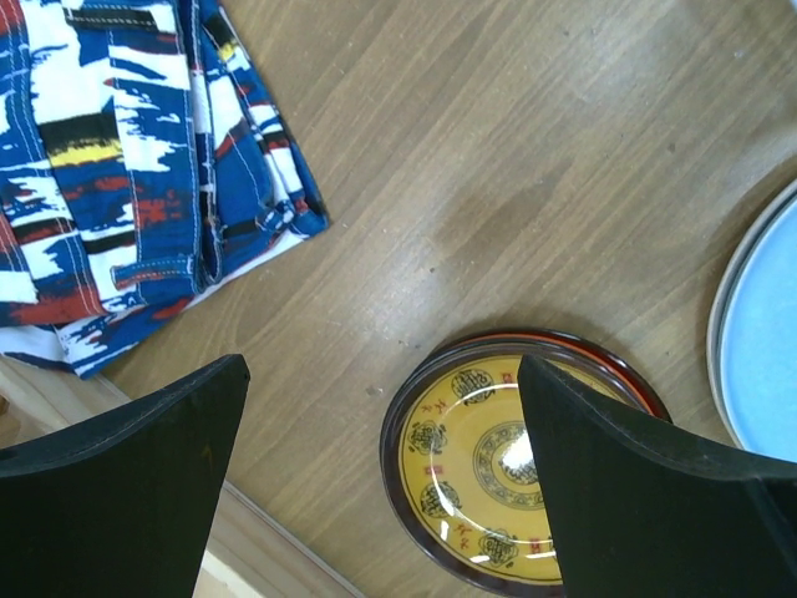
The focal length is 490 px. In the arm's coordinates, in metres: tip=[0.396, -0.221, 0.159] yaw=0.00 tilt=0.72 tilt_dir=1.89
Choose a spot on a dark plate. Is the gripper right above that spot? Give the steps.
Dark plate: pixel (473, 462)
Going straight down, the gripper lands at: (455, 290)
Gap right in the image ≈ 0.015 m
Gap up in the image ≈ -0.096 m
Image right, in the arm's axes = (cos(yaw), sin(yaw)) = (cos(0.00), sin(0.00)) = (1.000, 0.000)
Image up, in the arm's axes = (-sin(yaw), cos(yaw)) = (0.000, 1.000)
Move = gap right × image right + gap up × image up = 0.015 × (1.000, 0.000) + (-0.096) × (0.000, 1.000) = (0.015, -0.096) m
Target = tip + move = (0.396, -0.221) + (0.015, -0.096) = (0.411, -0.317) m
Distance to move = √(0.015² + (-0.096)²) = 0.097 m
Lined up (within 0.02 m)? 0.097 ≥ 0.02, so no
